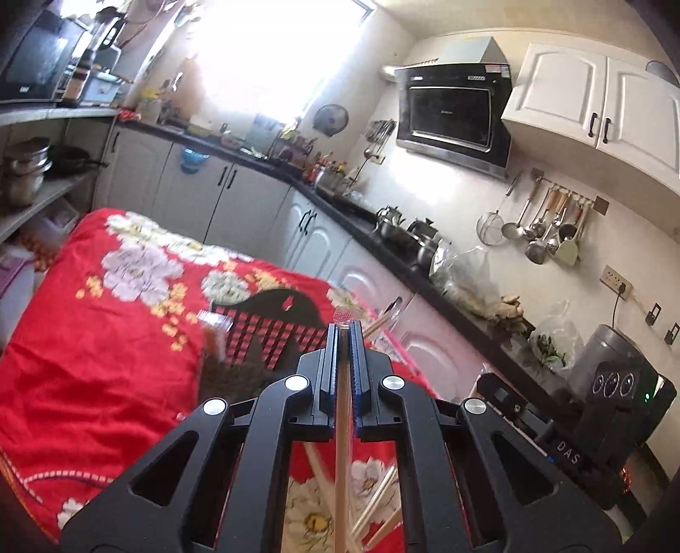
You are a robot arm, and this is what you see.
Question: Point to a dark counter, then give the depth in centimeters.
Answer: [277, 173], 155.9 centimetres

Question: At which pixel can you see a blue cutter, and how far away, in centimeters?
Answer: This photo doesn't show any blue cutter.

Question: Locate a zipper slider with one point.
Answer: There isn't a zipper slider in this view.

Question: quick q: the spot at pixel [294, 93] under 300 centimetres from the cam?
Answer: Yep

Question: Between the wall at [514, 257] and the spot at pixel [148, 164], how far is it? Answer in a sentence.
Answer: The direct distance between the spot at pixel [148, 164] and the wall at [514, 257] works out to 198.0 centimetres.

